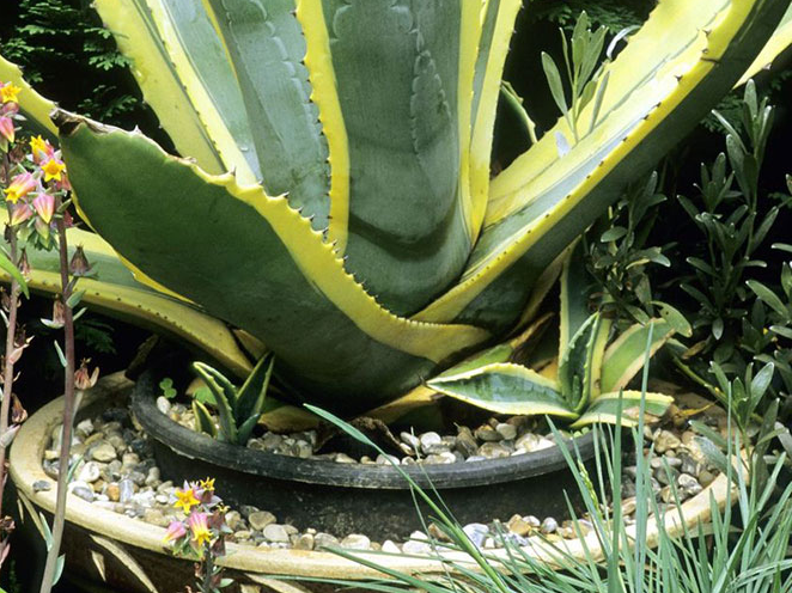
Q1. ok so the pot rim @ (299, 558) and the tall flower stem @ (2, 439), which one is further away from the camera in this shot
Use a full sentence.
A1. Between the pot rim @ (299, 558) and the tall flower stem @ (2, 439), the object deeper in the scene is the pot rim.

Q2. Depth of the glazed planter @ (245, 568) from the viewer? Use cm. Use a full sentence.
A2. The depth of the glazed planter @ (245, 568) is 128.6 cm.

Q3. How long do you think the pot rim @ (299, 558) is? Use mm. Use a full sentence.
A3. The estimate for the length of the pot rim @ (299, 558) is 462 mm.

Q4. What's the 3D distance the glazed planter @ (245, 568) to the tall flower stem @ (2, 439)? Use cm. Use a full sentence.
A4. Taking depth into account, the glazed planter @ (245, 568) and the tall flower stem @ (2, 439) are 27.1 cm apart.

